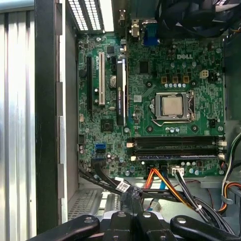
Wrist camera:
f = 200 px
I'm trying to tell which is farther from the camera, the motherboard at (158, 100) or the spot at pixel (100, 9).
The motherboard at (158, 100).
From the camera's point of view, how much farther is the spot at pixel (87, 99) than the spot at pixel (60, 176)? Report lengths in cm. Roughly is fine.
15 cm.
What's the distance to the spot at pixel (166, 140) from the camera position? Report lengths in cm. Roughly is fine.
33 cm.
Of the spot at pixel (98, 229) and the spot at pixel (126, 154), is the latter farther from the camera? Answer yes or no.
Yes.
Give me the depth of the spot at pixel (129, 99). Report lengths in cm. Roughly is fine.
34 cm.
In three-dimensional space, how far apart are the spot at pixel (166, 140) and the motherboard at (158, 100)? Report lengths in cm. Roughly is fine.
7 cm.
